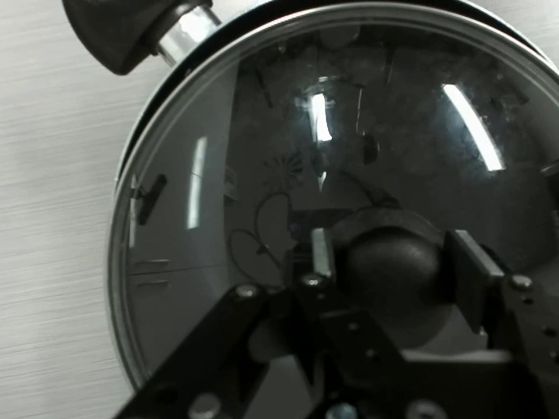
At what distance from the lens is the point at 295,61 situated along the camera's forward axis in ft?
0.65

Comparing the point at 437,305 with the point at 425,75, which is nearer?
the point at 437,305

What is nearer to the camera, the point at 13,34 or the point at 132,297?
the point at 132,297

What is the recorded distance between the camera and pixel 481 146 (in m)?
0.20

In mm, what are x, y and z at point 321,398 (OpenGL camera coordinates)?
(10, -47, -105)

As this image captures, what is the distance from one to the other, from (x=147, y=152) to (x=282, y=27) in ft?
0.28

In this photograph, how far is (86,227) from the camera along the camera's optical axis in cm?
32.5

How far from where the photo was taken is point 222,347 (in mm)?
98

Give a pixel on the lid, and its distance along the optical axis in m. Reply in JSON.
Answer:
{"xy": [401, 134], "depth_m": 0.197}

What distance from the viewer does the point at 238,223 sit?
20.9cm

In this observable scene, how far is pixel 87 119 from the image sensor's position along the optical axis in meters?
0.32

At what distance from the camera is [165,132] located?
8.05 inches

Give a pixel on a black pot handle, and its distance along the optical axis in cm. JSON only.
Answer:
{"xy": [116, 32], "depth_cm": 20.8}

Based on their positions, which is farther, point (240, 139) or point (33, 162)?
point (33, 162)

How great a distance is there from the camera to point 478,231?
0.644 ft

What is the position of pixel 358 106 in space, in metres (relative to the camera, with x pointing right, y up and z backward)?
(0.037, 0.048, -0.198)

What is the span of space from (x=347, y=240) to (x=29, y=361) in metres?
0.30

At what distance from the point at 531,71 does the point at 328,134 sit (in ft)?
0.32

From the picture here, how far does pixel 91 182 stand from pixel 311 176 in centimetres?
19.2
